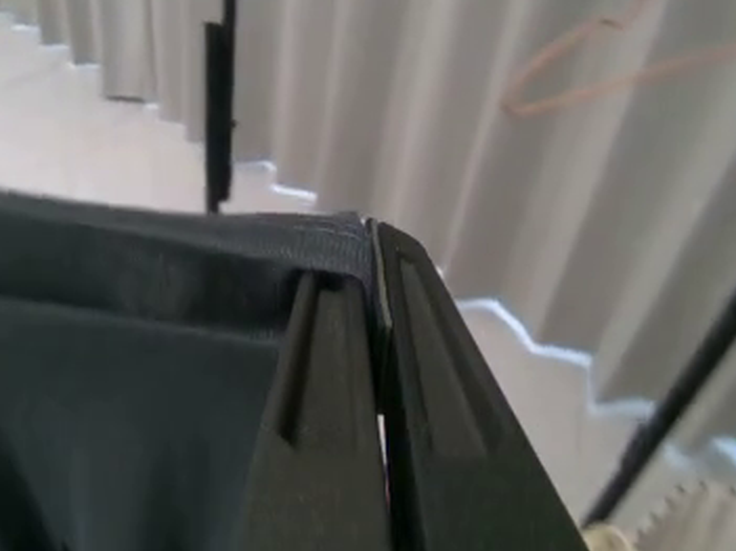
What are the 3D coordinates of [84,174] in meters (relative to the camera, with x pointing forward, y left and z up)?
(1.857, 0.809, 0.287)

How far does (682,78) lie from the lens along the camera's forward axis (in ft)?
3.872

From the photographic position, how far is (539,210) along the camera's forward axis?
1.482m

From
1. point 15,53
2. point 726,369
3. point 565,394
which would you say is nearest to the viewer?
point 726,369

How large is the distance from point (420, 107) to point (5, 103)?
1.414 m

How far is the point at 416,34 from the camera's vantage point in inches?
58.01

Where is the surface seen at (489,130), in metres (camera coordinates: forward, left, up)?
(1.434, -0.250, 0.302)

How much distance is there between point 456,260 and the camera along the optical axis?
161.3cm

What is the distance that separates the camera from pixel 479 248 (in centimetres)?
159.1

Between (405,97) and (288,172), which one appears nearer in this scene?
(405,97)

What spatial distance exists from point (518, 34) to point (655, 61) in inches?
9.97

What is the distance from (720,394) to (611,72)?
0.638 metres

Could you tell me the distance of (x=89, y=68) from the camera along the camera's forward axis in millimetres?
2302

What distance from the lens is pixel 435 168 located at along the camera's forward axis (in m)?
1.584

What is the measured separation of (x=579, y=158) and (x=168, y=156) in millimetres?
1192

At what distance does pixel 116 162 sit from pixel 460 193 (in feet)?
3.342

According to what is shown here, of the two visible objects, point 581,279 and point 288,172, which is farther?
point 288,172

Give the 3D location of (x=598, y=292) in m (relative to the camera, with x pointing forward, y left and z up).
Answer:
(1.469, -0.480, -0.034)

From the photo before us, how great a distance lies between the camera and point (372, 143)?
1.694 meters

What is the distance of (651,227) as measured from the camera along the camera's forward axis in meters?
1.336

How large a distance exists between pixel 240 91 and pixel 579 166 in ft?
3.205

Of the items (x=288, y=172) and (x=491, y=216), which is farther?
(x=288, y=172)

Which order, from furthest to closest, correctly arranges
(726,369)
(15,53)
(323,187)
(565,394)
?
(15,53) → (323,187) → (565,394) → (726,369)
